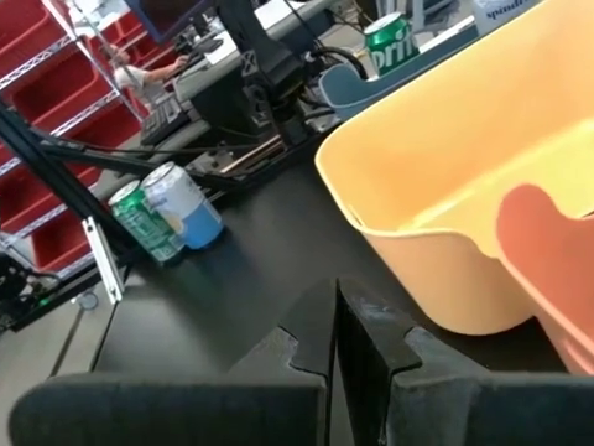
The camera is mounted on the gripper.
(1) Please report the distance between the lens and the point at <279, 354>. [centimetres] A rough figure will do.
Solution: About 6cm.
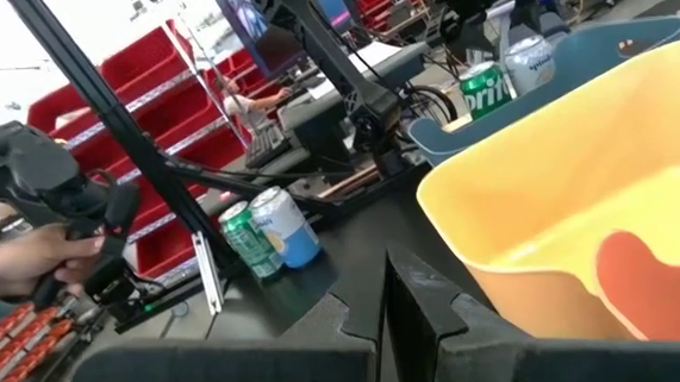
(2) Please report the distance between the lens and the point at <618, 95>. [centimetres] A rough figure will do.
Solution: About 35cm.
